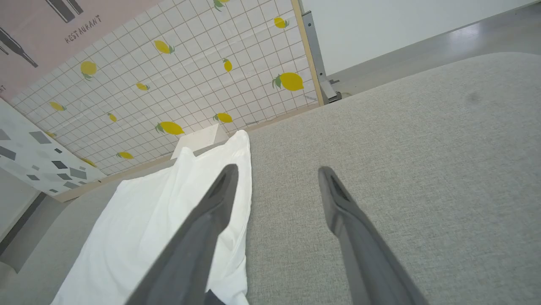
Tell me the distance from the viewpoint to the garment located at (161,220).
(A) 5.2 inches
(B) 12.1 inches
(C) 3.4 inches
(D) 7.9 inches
B

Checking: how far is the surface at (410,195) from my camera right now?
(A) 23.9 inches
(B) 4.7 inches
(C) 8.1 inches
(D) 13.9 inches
C

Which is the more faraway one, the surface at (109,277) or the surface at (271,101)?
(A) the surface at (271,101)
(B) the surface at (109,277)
A

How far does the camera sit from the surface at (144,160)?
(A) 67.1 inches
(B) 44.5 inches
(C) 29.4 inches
B

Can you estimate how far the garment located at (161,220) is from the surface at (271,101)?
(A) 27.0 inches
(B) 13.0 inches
A

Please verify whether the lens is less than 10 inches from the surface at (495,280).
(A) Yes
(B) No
A

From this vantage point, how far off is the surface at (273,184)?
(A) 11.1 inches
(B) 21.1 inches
A

